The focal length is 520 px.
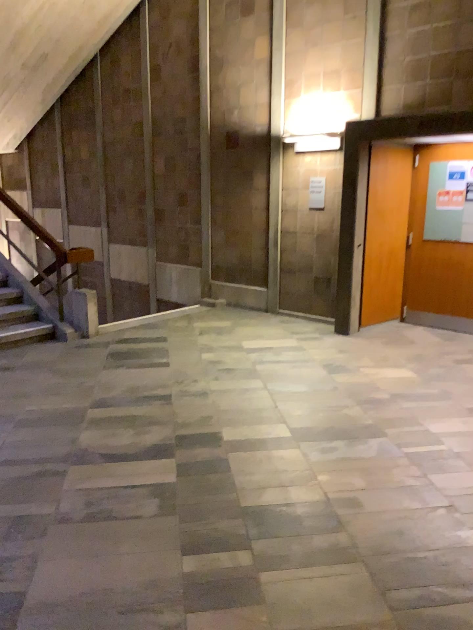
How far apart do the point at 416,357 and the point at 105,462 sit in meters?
3.15

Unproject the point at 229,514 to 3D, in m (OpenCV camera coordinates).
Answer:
(-0.03, 1.00, 2.53)

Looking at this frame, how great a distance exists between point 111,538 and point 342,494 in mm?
1162

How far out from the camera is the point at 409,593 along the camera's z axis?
2031mm

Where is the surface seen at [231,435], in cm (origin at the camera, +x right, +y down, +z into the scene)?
(-3, 82, 338)

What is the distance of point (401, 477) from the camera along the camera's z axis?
112 inches

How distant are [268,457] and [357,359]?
6.70 feet

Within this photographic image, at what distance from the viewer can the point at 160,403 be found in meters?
3.89

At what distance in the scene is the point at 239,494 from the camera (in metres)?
2.69

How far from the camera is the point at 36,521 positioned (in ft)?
8.08

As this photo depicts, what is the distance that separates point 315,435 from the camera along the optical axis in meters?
3.36

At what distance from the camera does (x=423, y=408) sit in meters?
3.79

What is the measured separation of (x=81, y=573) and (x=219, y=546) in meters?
0.58

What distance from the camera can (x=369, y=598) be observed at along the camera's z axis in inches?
78.9

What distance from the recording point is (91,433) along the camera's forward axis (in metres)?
3.39

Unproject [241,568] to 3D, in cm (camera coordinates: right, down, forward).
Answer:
(2, 107, 216)

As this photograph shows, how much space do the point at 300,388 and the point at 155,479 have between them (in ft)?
5.42
